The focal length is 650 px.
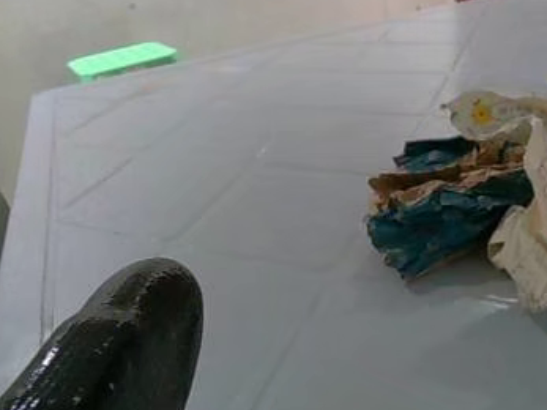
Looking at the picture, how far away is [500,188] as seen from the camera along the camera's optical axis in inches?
11.37

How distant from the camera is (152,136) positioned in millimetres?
558

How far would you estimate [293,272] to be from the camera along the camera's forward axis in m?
0.31

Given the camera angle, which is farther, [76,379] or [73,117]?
[73,117]

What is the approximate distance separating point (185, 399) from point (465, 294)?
19.5 centimetres

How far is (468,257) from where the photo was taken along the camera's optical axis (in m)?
0.29

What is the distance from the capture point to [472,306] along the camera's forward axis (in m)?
0.26

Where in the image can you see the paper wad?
[528, 182]

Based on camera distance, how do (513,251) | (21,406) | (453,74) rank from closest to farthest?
(21,406), (513,251), (453,74)

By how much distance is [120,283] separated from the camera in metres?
0.09

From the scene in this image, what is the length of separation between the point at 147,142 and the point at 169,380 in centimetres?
47.3

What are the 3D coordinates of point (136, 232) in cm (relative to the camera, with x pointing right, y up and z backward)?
(-8.0, -1.7, -39.2)

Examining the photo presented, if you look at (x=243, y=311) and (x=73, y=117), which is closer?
(x=243, y=311)

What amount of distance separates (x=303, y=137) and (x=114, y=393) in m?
0.42

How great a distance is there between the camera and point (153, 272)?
0.09 meters

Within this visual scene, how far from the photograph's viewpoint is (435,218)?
293 millimetres

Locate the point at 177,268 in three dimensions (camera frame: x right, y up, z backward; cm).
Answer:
(-1.4, -1.0, -9.8)
